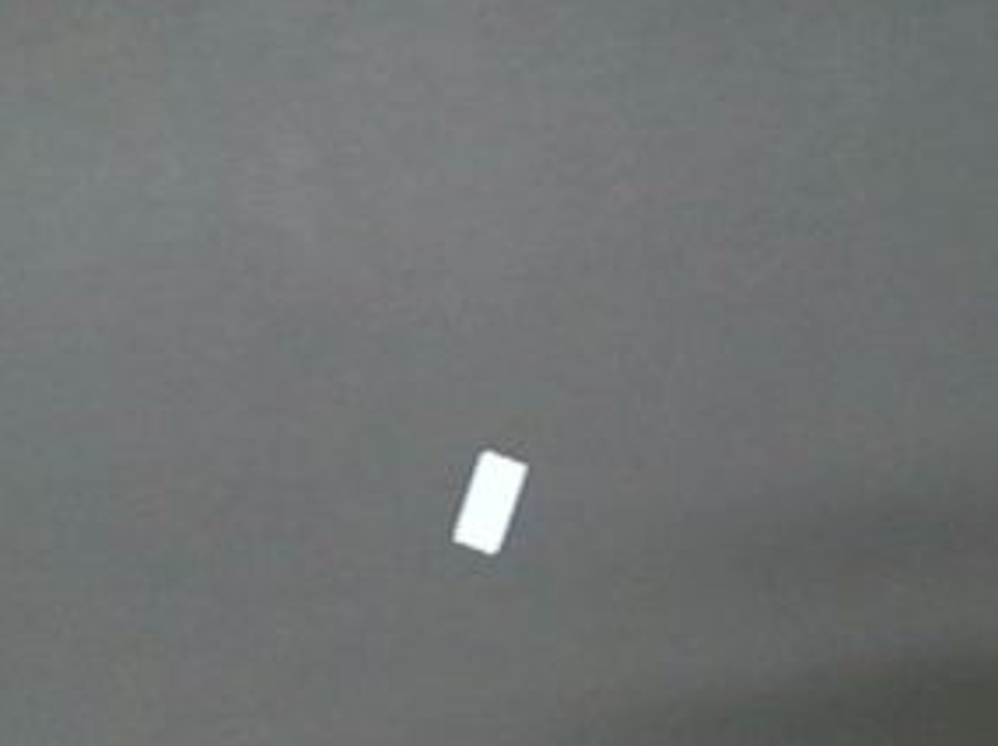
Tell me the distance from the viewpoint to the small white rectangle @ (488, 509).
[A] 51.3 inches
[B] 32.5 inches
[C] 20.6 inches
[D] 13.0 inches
C
